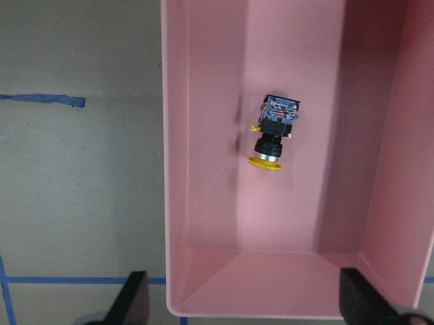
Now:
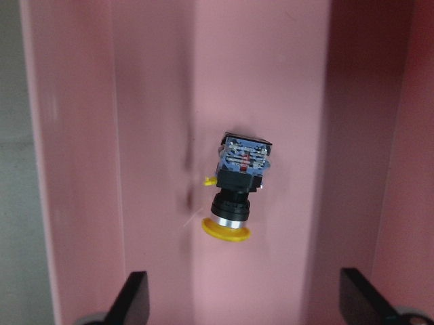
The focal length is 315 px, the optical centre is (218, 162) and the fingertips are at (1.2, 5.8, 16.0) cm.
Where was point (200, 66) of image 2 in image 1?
[249, 46]
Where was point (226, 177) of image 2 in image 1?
[267, 124]
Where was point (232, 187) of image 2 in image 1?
[271, 132]
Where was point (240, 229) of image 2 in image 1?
[275, 163]
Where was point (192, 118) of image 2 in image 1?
[242, 84]
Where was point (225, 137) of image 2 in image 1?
[267, 97]
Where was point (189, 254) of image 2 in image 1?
[235, 183]
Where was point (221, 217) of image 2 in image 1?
[262, 153]
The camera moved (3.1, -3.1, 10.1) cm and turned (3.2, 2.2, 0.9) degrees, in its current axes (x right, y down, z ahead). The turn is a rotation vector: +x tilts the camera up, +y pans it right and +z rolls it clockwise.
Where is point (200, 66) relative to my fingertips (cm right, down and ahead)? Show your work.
In image 1: (249, 46)
Lens distortion: small
With the camera's turn undone = (249, 46) rotated by (-3.2, -2.2, -0.9) degrees = (235, 66)
Parallax in x = 235 - 200 = 35 px
Pixels from centre = 235 - 218 = 17 px
Depth = (focal length × move right - pixels from centre × move ahead) / parallax = (315 × 3.1 - 17 × 10.1) / 35 = (976.5 - 171.7) / 35 = 804.8 / 35 = 23.0 cm
Right of the camera = (x - centre x) × depth / focal length = (200 - 218) × 23.0 / 315 = -1.3 cm
Down from the camera = (y - centre y) × depth / focal length = (66 - 162) × 23.0 / 315 = -7.0 cm
From the fingertips = (right, down, depth) - fingertips = (-1.3, -7.0, 23.0) - (1.2, 5.8, 16.0) = (-2.5, -12.8, 7.0) cm
Between the fingers? no
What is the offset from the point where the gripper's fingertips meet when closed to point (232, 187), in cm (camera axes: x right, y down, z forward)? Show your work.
In image 1: (271, 132)
Lens distortion: small
With the camera's turn undone = (271, 132) rotated by (-3.2, -2.2, -0.9) degrees = (258, 149)
Parallax in y = 149 - 187 = -38 px
Pixels from centre = 149 - 162 = -13 px
Depth = (focal length × move down - pixels from centre × move ahead) / parallax = (315 × (-3.1) - (-13) × 10.1) / (-38) = (-976.5 - (-131.3)) / (-38) = -845.2 / (-38) = 22.2 cm
Right of the camera = (x - centre x) × depth / focal length = (232 - 218) × 22.2 / 315 = 1.0 cm
Down from the camera = (y - centre y) × depth / focal length = (187 - 162) × 22.2 / 315 = 1.8 cm
From the fingertips = (right, down, depth) - fingertips = (1.0, 1.8, 22.2) - (1.2, 5.8, 16.0) = (-0.2, -4.0, 6.2) cm
Between the fingers? no
